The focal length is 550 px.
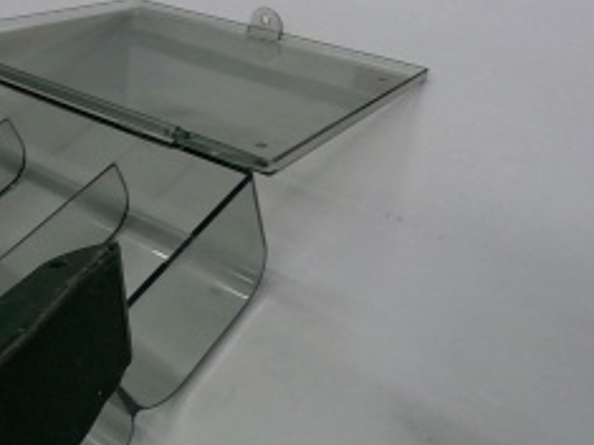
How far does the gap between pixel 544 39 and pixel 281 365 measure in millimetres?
202

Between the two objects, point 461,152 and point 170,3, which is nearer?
point 461,152

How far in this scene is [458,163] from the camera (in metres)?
0.206

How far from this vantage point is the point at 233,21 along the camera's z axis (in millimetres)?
300

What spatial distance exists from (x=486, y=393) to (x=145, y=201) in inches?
5.35

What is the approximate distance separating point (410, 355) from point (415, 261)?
0.111 feet

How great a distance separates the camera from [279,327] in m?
0.167

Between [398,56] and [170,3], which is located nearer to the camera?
[398,56]

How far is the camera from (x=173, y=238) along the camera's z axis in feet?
0.639

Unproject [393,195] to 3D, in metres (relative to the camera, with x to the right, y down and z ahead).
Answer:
(0.035, -0.010, 0.198)

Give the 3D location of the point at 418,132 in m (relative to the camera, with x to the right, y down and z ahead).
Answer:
(0.049, -0.036, 0.220)

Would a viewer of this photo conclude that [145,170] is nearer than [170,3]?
Yes

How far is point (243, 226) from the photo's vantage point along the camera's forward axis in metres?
0.153

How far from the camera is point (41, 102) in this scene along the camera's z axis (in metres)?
0.185

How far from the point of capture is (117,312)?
8.6 cm

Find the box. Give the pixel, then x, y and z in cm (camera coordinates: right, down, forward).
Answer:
(206, 266), at (-2.3, 1.2, 14.4)

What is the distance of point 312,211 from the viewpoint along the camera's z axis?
19.8cm

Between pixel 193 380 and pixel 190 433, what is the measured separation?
1.6cm
